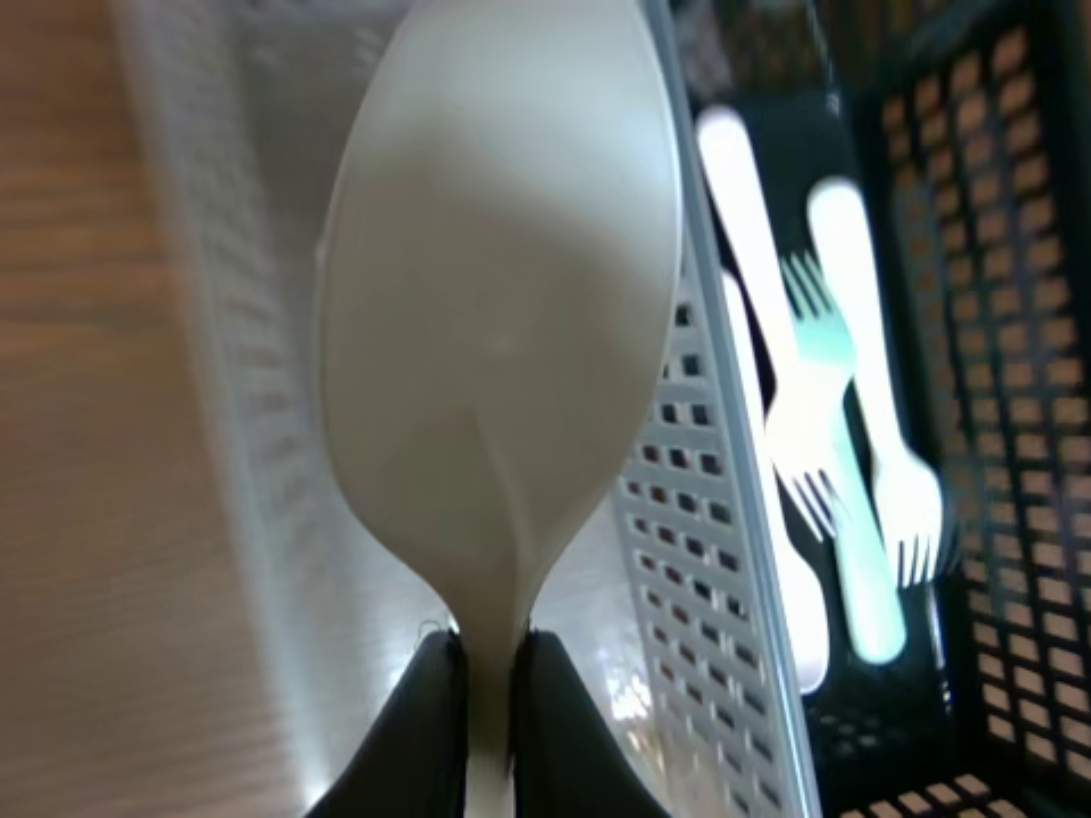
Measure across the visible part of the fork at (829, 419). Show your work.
True size ≈ 16.1 cm
Opposite edges: (800, 254), (873, 661)
Size in pixels = √((873 - 800)² + (661 - 254)²) = 413 px
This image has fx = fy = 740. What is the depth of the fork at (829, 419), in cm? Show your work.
Depth = focal length × true size / size in pixels = 740 × 16.1 / 413 = 28.8 cm
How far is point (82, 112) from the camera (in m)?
0.246
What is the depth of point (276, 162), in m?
0.256
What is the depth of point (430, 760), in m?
0.065
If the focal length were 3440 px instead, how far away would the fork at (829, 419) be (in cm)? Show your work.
Depth = focal length × true size / size in pixels = 3440 × 16.1 / 413 = 134.1 cm
